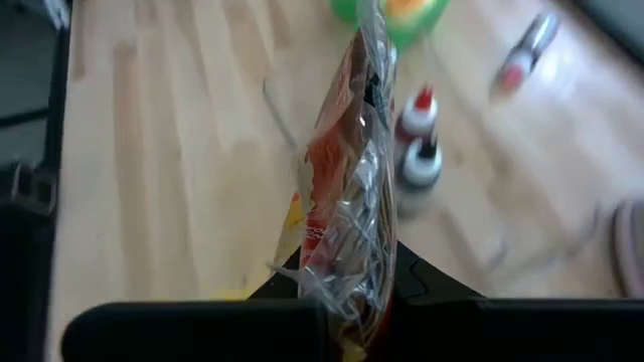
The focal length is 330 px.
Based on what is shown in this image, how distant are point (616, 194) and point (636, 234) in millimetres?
74

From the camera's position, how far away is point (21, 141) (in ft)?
1.34

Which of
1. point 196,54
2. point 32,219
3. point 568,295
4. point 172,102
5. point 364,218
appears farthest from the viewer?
point 196,54

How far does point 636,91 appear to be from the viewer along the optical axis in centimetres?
40.9

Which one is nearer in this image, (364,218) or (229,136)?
(364,218)

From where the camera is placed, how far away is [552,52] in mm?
445

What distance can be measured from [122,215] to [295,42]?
0.32 m

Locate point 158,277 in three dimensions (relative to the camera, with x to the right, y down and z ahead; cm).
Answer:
(-16.2, 9.9, 32.6)

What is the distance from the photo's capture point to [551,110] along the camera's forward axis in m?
0.40

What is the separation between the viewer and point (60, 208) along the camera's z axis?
364 millimetres

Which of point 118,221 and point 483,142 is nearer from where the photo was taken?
point 118,221

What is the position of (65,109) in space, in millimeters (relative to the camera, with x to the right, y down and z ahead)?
(-339, -92, 432)

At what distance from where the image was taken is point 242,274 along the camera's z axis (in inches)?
12.77

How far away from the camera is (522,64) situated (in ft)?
1.33

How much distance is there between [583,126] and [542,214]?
139 millimetres

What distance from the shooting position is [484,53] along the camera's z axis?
44.9cm

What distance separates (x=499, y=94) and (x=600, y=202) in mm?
166
